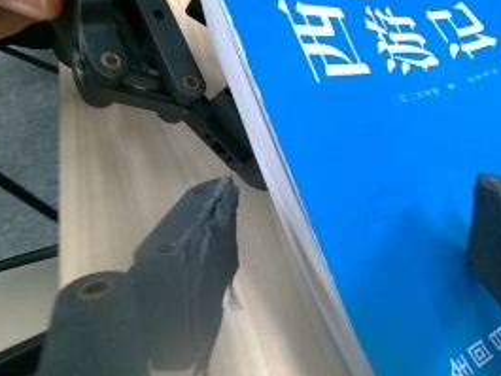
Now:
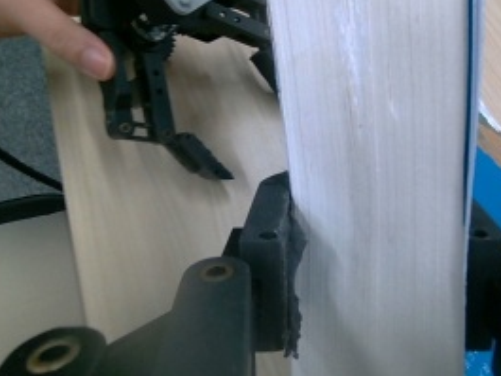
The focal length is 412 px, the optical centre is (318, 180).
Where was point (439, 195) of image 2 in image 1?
moved
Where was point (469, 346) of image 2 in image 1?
on the gripper
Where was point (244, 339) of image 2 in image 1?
on the gripper
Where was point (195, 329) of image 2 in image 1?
on the gripper
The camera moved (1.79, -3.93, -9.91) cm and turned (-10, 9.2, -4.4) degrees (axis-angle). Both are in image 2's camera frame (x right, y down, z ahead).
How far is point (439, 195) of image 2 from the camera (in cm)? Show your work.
In image 1: it moved, so can't triangulate
Depth by eye ≈ 7.8 cm
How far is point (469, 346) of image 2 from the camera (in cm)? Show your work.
In image 1: it moves with the camera, so can't triangulate
Depth by eye ≈ 8.3 cm
